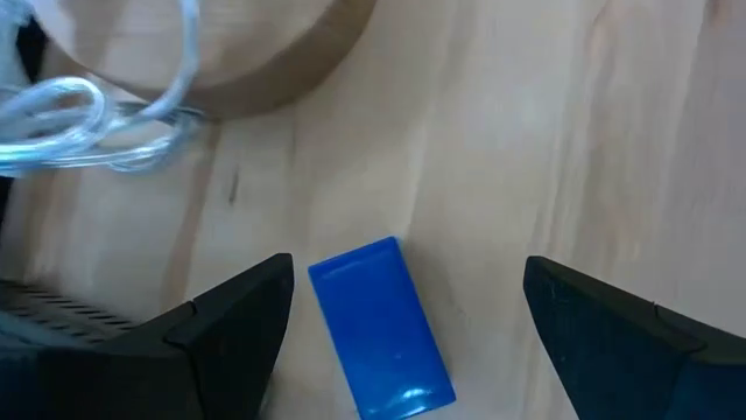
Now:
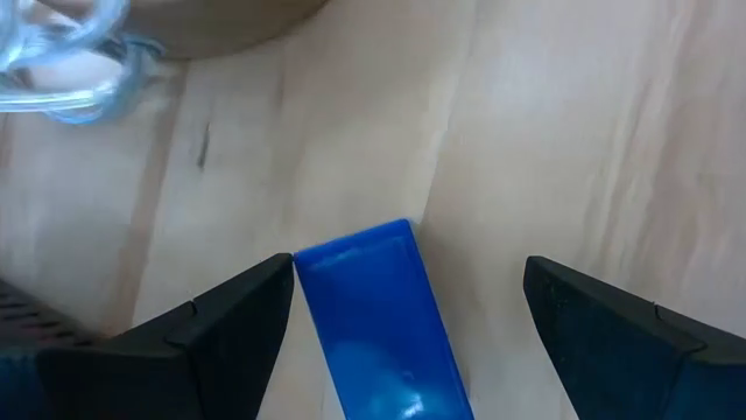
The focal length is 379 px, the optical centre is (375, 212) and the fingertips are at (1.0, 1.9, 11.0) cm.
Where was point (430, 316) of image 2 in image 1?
[416, 316]
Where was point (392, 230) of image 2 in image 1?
[382, 246]
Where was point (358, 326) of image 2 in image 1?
[360, 324]
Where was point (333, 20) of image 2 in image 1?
[334, 90]
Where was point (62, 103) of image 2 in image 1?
[122, 156]
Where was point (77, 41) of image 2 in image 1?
[150, 115]
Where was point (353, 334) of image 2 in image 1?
[357, 330]
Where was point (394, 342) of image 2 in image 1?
[389, 336]
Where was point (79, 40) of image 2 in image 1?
[152, 114]
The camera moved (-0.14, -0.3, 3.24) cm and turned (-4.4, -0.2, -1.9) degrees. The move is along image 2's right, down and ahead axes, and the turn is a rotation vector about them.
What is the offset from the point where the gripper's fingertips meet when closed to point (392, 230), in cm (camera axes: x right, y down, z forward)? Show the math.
In image 1: (382, 246)
Lens distortion: small
With the camera's turn undone = (382, 246) rotated by (4.4, 0.2, 1.9) degrees = (383, 217)
Disparity in y = 217 - 230 = -13 px
Pixels from centre = 217 - 212 = 5 px
Depth = (focal length × move down - pixels from centre × move ahead) / disparity = (379 × (-0.3) - 5 × 3.24) / (-13) = (-113.7 - 16.2) / (-13) = -129.9 / (-13) = 10.0 cm
Right of the camera = (x - centre x) × depth / focal length = (392 - 375) × 10.0 / 379 = 0.4 cm
Down from the camera = (y - centre y) × depth / focal length = (230 - 212) × 10.0 / 379 = 0.5 cm
From the fingertips = (right, down, depth) - fingertips = (0.4, 0.5, 10.0) - (1.0, 1.9, 11.0) = (-0.6, -1.4, -1.0) cm
Is that point where the fingertips would close? maybe
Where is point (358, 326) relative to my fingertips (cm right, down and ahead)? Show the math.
In image 1: (360, 324)
Lens distortion: small
With the camera's turn undone = (360, 324) rotated by (4.4, 0.2, 1.9) degrees = (358, 292)
Disparity in y = 292 - 326 = -34 px
Pixels from centre = 292 - 212 = 80 px
Depth = (focal length × move down - pixels from centre × move ahead) / disparity = (379 × (-0.3) - 80 × 3.24) / (-34) = (-113.7 - 259.2) / (-34) = -372.9 / (-34) = 11.0 cm
Right of the camera = (x - centre x) × depth / focal length = (358 - 375) × 11.0 / 379 = -0.5 cm
Down from the camera = (y - centre y) × depth / focal length = (326 - 212) × 11.0 / 379 = 3.3 cm
From the fingertips = (right, down, depth) - fingertips = (-0.5, 3.3, 11.0) - (1.0, 1.9, 11.0) = (-1.5, 1.4, 0.0) cm
Is that point where the fingertips would close? maybe
